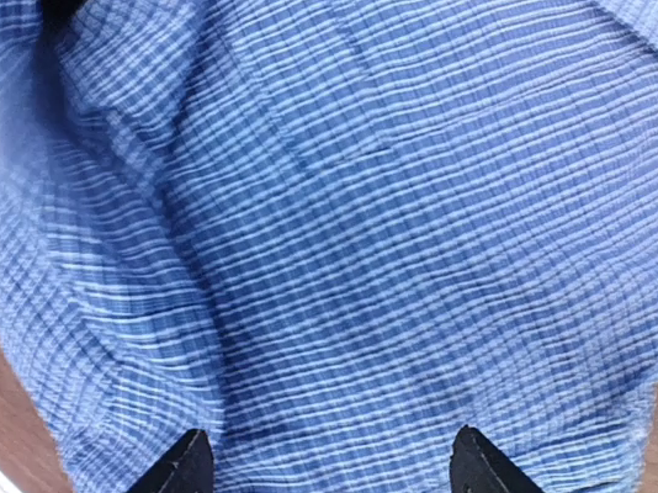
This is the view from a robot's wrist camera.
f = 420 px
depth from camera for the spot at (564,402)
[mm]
146 millimeters
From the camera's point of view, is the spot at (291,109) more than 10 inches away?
no
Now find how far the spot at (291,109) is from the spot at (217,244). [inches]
2.4 inches
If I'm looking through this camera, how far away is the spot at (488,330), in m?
0.152 meters
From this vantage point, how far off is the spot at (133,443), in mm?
147 millimeters
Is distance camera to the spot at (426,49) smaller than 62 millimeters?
no
